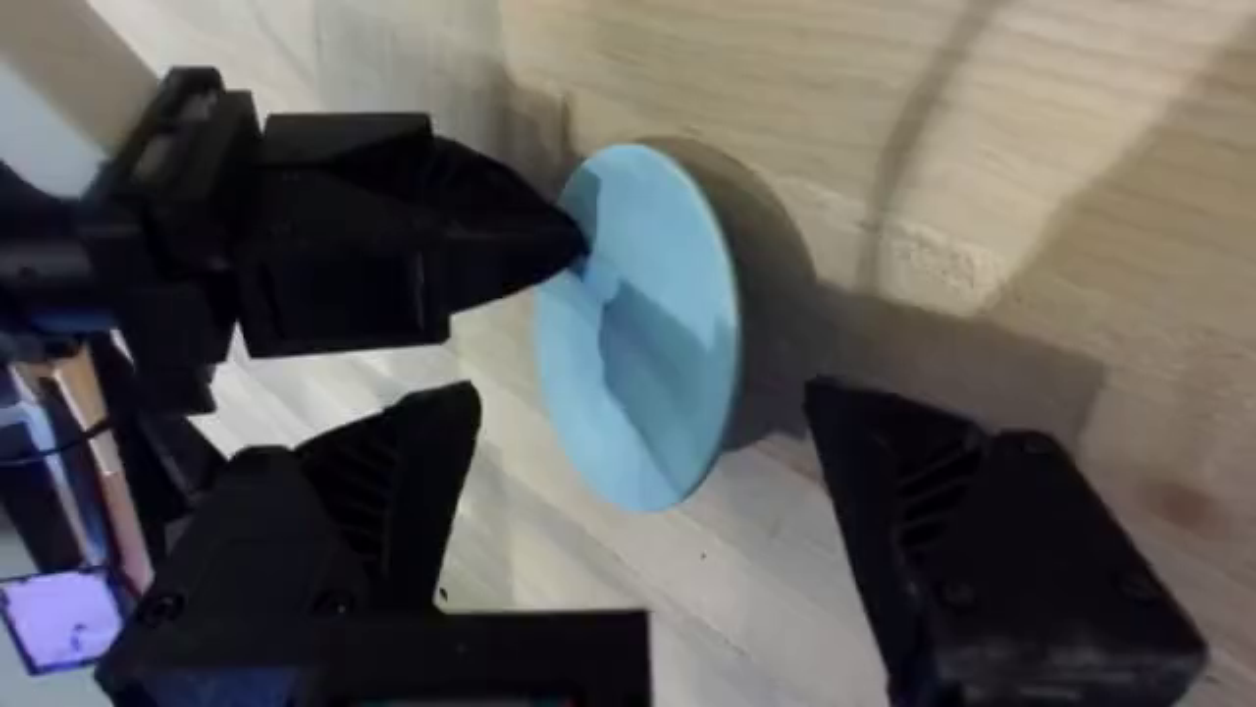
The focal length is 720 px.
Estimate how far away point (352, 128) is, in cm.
23.0
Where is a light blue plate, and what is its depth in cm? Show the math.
Position in the image: (638, 315)
Endpoints: (638, 146), (638, 509)
Apparent size = 509 - 146 = 363 px
Real size ≈ 11.1 cm
Distance = focal length × real size / apparent size = 720 × 11.1 / 363 = 22.0 cm
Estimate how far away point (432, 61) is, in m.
0.283
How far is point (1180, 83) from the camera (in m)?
0.142
